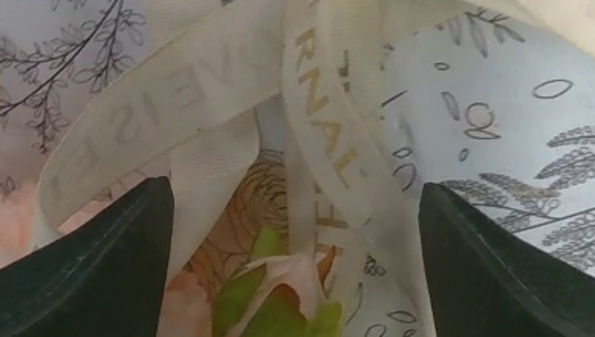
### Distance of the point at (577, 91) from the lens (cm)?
13.6 cm

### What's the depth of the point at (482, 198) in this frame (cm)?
14.9 cm

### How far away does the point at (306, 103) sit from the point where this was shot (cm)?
14.0 cm

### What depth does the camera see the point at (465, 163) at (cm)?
14.7 cm

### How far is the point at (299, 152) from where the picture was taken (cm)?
14.8 cm

